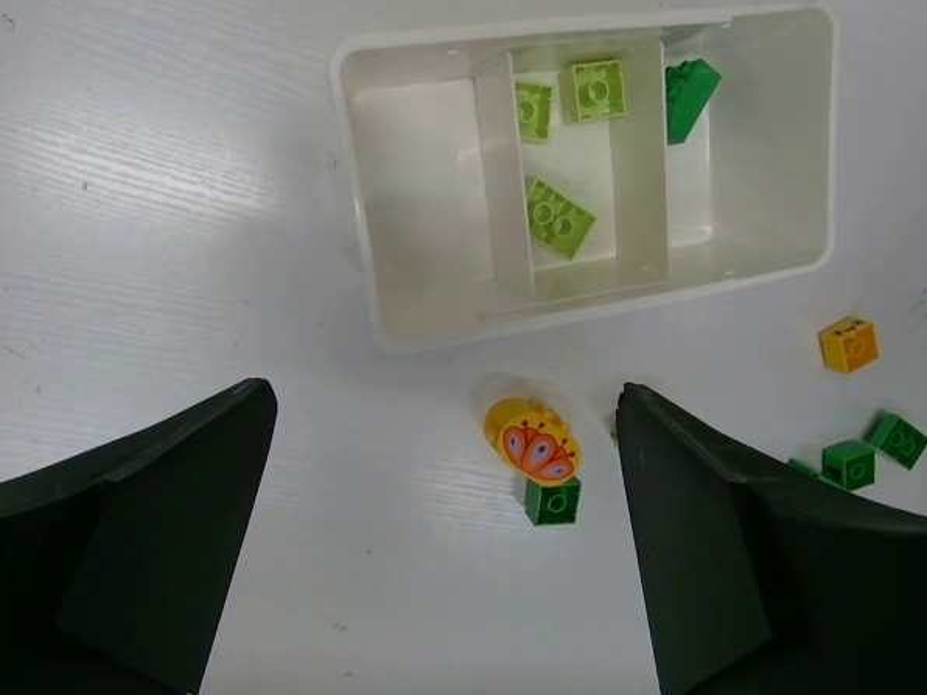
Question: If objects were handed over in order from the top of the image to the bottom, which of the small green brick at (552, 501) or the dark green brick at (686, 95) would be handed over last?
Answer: the small green brick

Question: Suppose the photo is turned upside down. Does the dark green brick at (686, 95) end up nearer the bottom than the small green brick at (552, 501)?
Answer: yes

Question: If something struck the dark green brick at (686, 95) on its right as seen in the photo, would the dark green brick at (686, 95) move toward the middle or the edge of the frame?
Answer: the middle

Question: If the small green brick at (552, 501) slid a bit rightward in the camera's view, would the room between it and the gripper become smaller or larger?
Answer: larger

